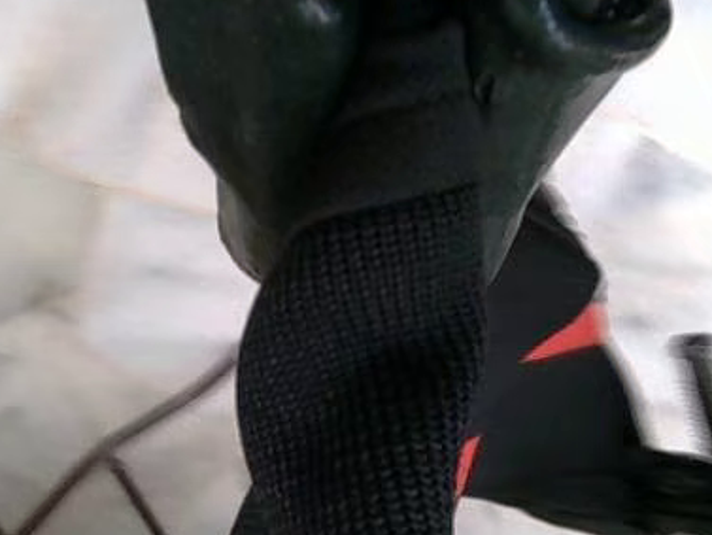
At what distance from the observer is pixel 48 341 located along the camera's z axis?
3.347 feet

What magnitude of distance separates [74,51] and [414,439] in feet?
2.901

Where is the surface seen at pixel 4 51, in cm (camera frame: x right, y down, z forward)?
(-39.2, -23.9, 84.0)

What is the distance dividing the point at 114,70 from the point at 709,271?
758 mm

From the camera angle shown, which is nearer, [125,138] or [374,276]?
[374,276]

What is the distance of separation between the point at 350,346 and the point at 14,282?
1016 mm

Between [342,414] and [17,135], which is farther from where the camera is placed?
[17,135]

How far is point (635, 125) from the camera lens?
0.880 metres

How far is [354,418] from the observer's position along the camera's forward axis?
5.6cm

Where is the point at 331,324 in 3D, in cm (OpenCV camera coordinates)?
(-0.2, 0.4, 5.8)

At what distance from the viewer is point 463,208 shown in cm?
6.1

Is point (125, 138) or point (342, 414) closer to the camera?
point (342, 414)

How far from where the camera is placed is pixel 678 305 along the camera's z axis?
3.257ft

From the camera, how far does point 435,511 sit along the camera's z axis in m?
0.056

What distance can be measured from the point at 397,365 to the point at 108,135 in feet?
2.922

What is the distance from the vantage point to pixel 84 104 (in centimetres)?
86.7

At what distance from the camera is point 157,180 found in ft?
2.989

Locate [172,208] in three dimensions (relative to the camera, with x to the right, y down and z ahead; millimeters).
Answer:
(-227, -71, 930)

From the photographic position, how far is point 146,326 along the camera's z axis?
1.015 m

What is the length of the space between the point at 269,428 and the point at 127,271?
956 millimetres
